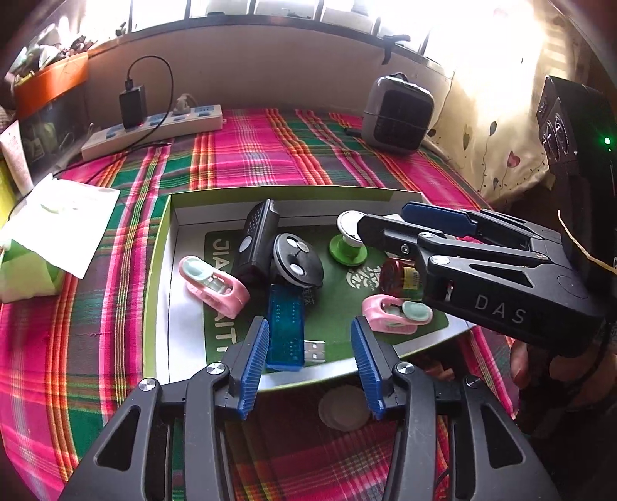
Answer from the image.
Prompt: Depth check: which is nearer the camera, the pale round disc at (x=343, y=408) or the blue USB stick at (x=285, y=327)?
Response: The pale round disc is nearer the lens.

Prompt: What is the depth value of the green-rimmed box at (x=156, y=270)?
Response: I'd estimate 126 mm.

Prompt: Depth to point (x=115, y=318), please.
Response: 127 mm.

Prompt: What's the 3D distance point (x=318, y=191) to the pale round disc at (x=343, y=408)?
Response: Best guess: 165 mm.

